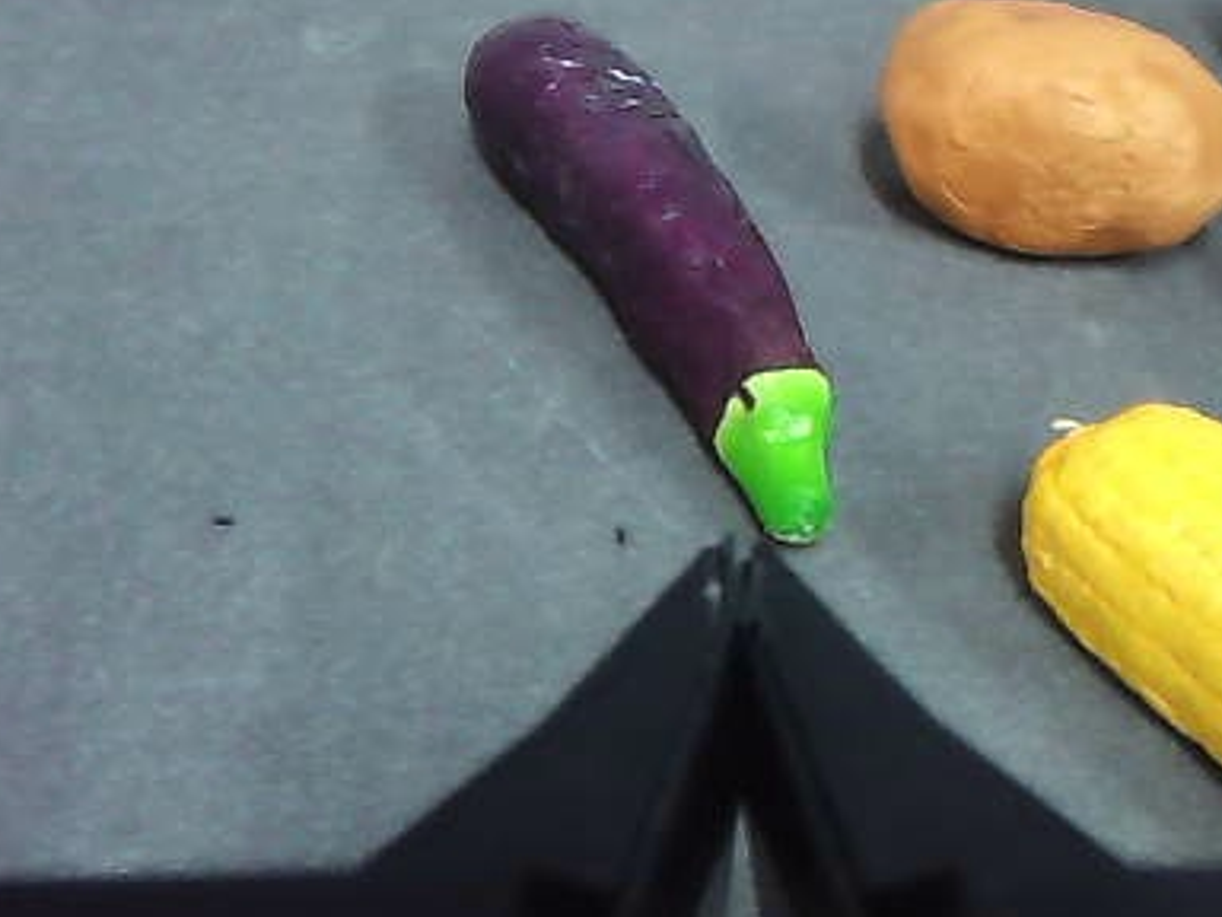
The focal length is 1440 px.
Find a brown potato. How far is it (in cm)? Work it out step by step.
Pixel: (1054, 128)
Opposite edges: (1064, 4), (1064, 253)
Span in pixels = 253 − 4 = 249 px
True span ≈ 6.1 cm
Distance = focal length × true span ÷ span in pixels = 1440 × 6.1 ÷ 249 = 35.3 cm
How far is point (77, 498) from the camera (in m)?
0.265
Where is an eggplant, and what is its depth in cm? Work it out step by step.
Pixel: (590, 144)
Opposite edges: (614, 314), (746, 214)
Span in pixels = √((746 − 614)² + (314 − 214)²) = 166 px
True span ≈ 3.6 cm
Distance = focal length × true span ÷ span in pixels = 1440 × 3.6 ÷ 166 = 31.2 cm
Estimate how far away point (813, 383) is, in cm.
27.7
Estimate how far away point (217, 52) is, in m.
0.402
